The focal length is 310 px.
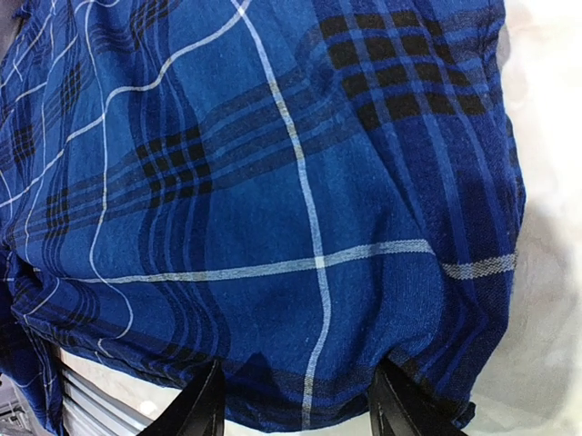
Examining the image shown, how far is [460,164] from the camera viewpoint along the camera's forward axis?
3.35 inches

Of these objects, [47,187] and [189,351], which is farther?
[47,187]

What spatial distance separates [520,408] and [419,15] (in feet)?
0.487

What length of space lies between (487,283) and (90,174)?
0.215 m

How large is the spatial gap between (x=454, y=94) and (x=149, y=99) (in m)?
0.143

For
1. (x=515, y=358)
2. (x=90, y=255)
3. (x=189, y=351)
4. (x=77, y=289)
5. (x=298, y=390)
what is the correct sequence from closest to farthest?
(x=515, y=358)
(x=298, y=390)
(x=189, y=351)
(x=90, y=255)
(x=77, y=289)

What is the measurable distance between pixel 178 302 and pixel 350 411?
0.094 m

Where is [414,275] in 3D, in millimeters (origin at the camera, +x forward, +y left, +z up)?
(91, -38, -18)

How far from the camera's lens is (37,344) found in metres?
0.227

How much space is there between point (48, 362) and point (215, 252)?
0.284 meters

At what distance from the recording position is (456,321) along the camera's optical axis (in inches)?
3.35

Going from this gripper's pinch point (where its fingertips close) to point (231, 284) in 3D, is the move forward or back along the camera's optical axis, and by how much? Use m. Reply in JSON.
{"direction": "forward", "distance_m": 0.035}

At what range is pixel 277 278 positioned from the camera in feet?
0.390

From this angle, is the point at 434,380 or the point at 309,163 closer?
the point at 434,380

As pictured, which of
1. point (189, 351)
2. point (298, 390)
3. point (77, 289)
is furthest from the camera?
point (77, 289)

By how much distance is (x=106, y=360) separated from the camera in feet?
0.540

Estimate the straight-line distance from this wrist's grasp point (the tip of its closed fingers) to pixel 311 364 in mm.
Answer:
13

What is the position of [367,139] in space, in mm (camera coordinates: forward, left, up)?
(96, -24, 25)

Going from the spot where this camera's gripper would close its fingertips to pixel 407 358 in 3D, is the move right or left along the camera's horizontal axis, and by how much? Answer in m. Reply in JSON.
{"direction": "right", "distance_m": 0.036}

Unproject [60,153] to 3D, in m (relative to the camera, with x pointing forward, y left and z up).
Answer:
(0.193, 0.182, 0.050)

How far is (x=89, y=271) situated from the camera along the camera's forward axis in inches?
6.45

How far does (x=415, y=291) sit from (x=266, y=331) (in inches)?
2.43

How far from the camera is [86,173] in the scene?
171 millimetres

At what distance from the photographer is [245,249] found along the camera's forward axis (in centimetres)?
12.5

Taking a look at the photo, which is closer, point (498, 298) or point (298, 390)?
point (498, 298)

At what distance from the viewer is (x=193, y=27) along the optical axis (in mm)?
127

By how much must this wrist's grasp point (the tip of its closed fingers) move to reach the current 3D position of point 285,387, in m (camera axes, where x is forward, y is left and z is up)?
(0.015, 0.004, -0.014)
